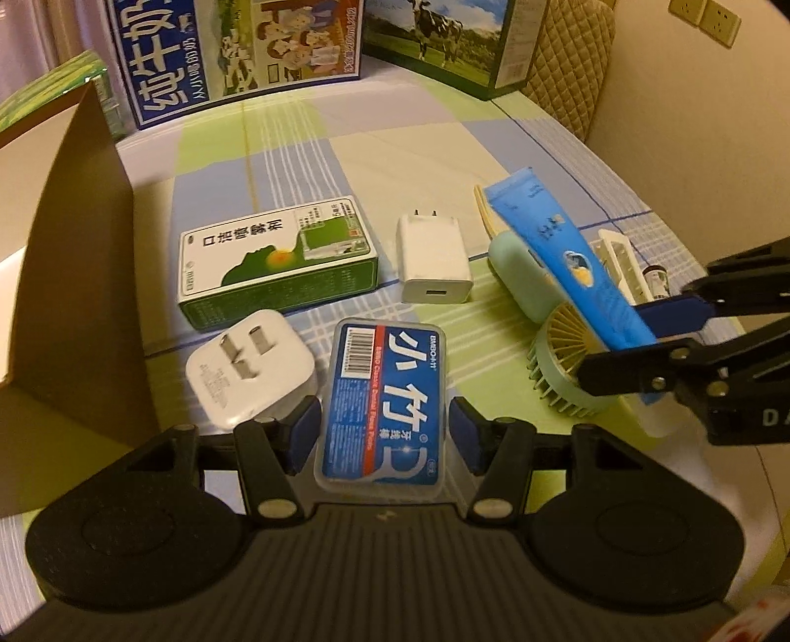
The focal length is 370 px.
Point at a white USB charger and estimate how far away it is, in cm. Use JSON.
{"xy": [435, 260], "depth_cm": 21.2}
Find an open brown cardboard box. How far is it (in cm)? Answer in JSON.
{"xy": [84, 277], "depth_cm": 12.7}
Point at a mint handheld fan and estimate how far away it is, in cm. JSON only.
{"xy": [548, 341], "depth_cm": 18.0}
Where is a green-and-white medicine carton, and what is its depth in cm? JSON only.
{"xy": [277, 269], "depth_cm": 19.1}
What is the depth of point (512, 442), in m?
0.085
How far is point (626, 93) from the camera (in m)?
0.631
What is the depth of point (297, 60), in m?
0.342
